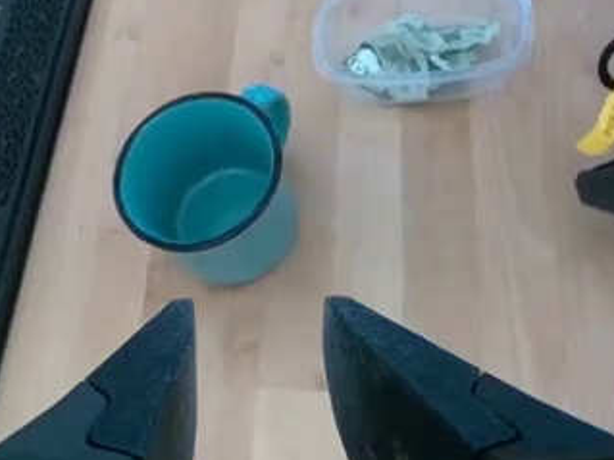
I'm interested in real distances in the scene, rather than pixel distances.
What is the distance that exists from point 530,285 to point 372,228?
0.348ft

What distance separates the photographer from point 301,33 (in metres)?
0.540

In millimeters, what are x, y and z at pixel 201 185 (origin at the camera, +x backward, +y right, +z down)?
(-475, -83, -34)

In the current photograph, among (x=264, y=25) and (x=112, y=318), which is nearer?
(x=112, y=318)

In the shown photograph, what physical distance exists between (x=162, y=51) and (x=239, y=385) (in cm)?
31.5

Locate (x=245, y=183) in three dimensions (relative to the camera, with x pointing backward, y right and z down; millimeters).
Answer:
(-472, -48, -35)

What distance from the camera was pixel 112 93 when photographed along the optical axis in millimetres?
550

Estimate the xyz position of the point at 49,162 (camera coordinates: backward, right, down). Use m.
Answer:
(-0.528, -0.231, -0.060)

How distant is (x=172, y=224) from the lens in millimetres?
453

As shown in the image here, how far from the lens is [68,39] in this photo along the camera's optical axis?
22.40 inches

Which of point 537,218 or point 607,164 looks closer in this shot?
point 607,164

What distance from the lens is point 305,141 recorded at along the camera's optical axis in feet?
1.628

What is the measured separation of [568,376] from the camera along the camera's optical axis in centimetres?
40.1

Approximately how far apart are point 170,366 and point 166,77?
50.6 cm

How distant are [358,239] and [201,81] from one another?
0.204m

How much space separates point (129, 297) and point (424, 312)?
0.213 meters

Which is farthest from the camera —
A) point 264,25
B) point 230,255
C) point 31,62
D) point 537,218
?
point 31,62

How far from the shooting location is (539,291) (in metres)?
0.423

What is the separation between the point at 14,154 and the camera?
87.2 cm

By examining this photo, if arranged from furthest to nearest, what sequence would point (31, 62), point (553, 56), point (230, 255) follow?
point (31, 62) → point (553, 56) → point (230, 255)

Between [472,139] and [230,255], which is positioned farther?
[472,139]

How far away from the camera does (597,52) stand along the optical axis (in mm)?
485

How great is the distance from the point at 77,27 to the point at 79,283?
0.269m
